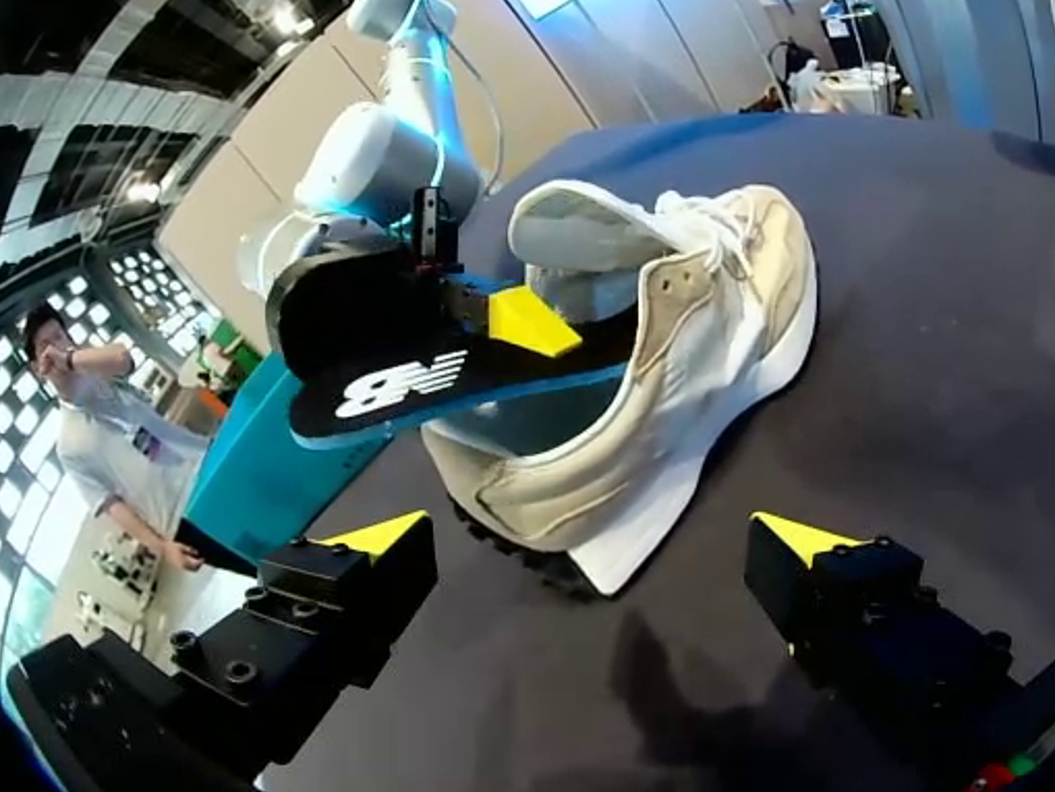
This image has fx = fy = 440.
<question>Figure out the length of the white padded tongue at column 566, row 224. [cm]</question>
<answer>7.2 cm</answer>
<question>distance from camera to the white padded tongue at column 566, row 224? [cm]</question>
<answer>19.6 cm</answer>
<question>Estimate how far from the lens the shoe at column 585, row 473 is. [cm]</question>
<answer>17.2 cm</answer>
